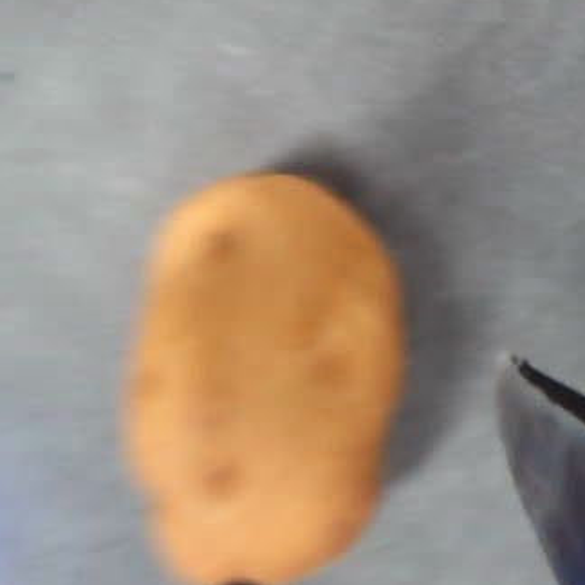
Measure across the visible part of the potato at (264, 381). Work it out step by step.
Physical span: about 8.9 cm
Edge pixels: (236, 580), (294, 176)
Span in pixels = sqrt((294 - 236)^2 + (580 - 176)^2) = 408 px
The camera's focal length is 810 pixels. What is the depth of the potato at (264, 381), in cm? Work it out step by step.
Distance = focal length * physical span / span in pixels = 810 * 8.9 / 408 = 17.7 cm
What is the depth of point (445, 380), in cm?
21.2
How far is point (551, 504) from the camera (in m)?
0.087
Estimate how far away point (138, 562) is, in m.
0.230
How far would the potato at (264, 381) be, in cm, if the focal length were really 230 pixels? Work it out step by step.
Distance = focal length * physical span / span in pixels = 230 * 8.9 / 408 = 5.0 cm
